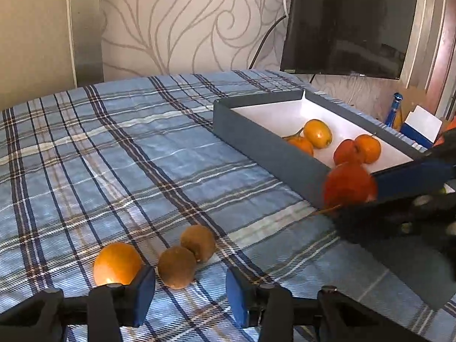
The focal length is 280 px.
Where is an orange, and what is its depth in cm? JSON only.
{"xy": [117, 264], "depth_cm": 15.3}
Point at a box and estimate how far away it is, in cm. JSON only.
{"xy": [253, 124], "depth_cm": 25.6}
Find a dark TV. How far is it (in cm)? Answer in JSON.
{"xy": [349, 21], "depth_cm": 62.1}
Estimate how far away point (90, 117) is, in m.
0.343
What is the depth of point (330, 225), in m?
0.211
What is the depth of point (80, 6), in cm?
35.3
